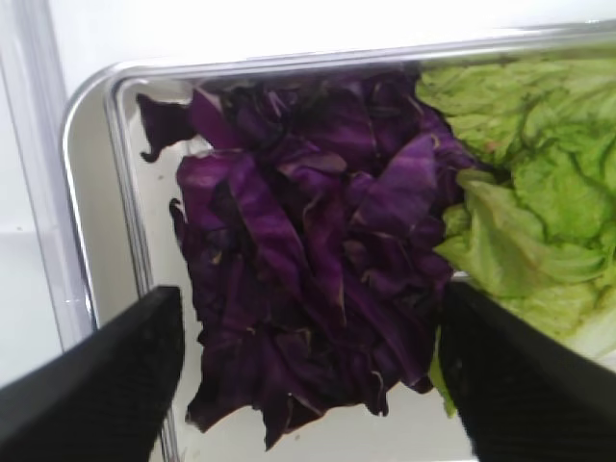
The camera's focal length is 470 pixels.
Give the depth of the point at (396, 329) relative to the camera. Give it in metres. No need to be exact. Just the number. 0.17
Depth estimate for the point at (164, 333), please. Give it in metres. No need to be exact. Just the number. 0.11
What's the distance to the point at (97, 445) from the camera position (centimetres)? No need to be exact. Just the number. 8
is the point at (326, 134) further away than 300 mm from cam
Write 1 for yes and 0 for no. 0
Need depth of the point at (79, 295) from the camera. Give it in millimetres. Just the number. 193
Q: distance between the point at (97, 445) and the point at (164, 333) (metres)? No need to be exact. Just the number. 0.03
